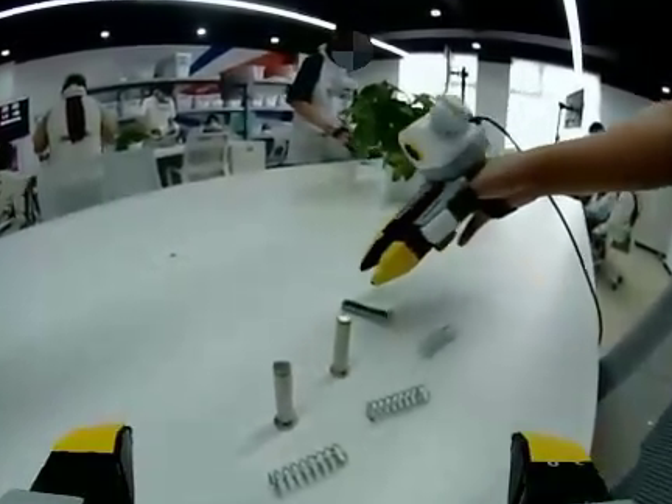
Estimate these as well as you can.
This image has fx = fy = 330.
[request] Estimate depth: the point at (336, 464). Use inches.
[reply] 7.3 inches
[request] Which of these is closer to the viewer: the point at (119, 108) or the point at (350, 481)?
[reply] the point at (350, 481)
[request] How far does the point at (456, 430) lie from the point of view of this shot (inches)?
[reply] 8.3 inches
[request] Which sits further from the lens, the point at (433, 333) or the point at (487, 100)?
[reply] the point at (487, 100)
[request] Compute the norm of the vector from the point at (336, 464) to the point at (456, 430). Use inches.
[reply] 3.8 inches
